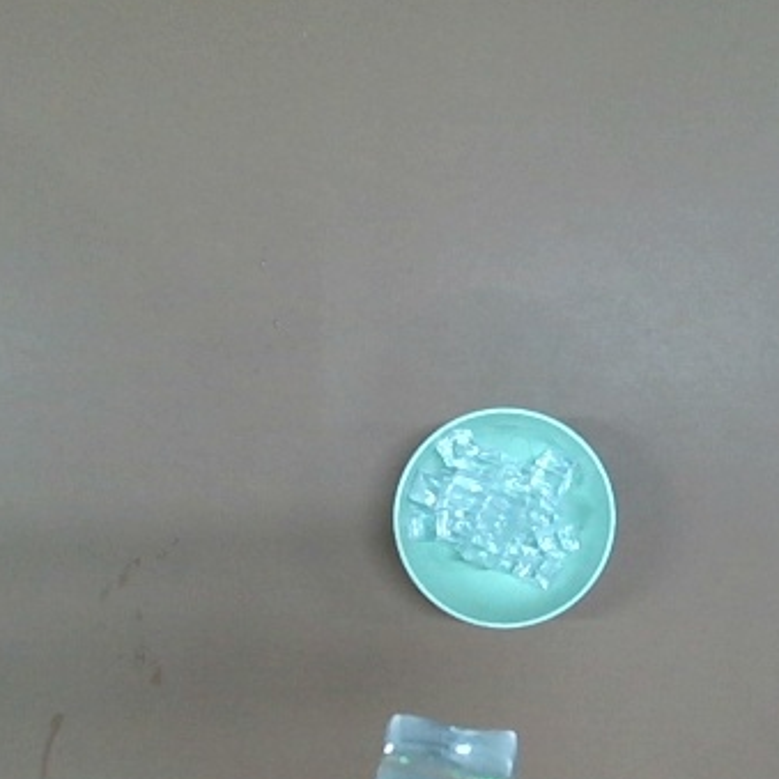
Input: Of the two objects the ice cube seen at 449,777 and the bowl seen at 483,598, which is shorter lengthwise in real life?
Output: the ice cube
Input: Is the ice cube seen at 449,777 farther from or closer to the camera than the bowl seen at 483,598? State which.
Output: closer
